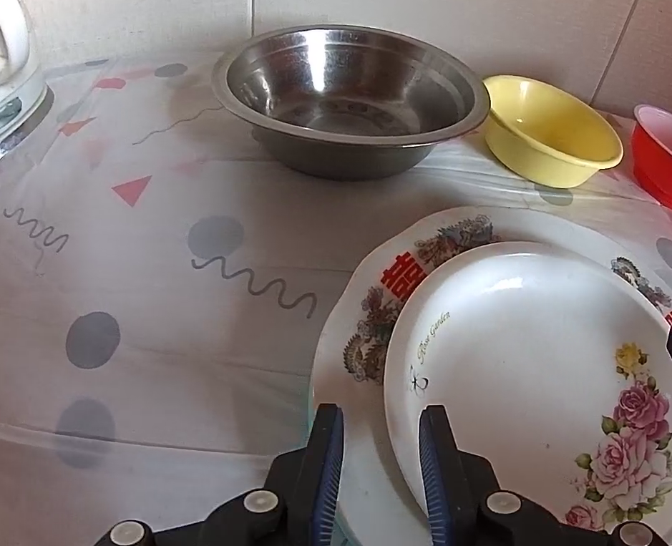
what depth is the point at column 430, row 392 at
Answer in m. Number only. 0.165
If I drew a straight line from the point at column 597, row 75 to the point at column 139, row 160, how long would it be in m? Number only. 0.479
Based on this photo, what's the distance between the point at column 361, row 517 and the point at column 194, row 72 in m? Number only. 0.370
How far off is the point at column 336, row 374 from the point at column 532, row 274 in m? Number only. 0.109
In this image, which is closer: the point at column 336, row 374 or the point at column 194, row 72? point at column 336, row 374
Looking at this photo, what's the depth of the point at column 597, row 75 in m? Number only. 0.409
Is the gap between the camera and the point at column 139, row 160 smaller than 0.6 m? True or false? true
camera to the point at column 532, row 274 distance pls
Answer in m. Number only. 0.193
